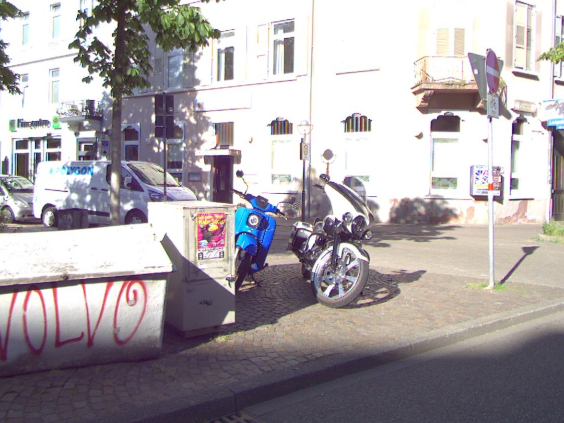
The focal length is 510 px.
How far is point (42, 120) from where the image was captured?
28.7 metres

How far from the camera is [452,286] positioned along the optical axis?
727 centimetres

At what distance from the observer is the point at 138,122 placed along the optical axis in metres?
25.3

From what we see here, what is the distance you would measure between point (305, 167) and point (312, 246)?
562 inches

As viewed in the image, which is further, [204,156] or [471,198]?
[204,156]

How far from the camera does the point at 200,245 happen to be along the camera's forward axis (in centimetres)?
434

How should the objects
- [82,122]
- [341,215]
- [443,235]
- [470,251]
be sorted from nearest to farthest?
[341,215]
[470,251]
[443,235]
[82,122]

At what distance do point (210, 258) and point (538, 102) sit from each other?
20670 mm

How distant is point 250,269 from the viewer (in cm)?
669

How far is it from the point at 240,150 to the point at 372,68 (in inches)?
254

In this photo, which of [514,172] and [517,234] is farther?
[514,172]

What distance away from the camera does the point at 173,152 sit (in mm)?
24780

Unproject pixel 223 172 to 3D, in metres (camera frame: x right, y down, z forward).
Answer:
(-2.82, -1.81, 24.47)

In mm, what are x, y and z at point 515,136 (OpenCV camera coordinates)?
(9001, -2885, 21656)

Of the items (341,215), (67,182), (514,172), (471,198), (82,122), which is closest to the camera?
(341,215)

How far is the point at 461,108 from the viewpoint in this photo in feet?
65.0

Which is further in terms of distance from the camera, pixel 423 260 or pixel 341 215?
pixel 423 260

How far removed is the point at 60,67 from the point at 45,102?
2310mm

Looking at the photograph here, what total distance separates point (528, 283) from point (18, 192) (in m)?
14.2

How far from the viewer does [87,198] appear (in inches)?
529

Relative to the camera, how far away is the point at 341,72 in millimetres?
20295

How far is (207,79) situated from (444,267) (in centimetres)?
1647

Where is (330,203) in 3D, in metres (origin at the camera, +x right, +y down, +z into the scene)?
(0.55, -0.10, 6.19)
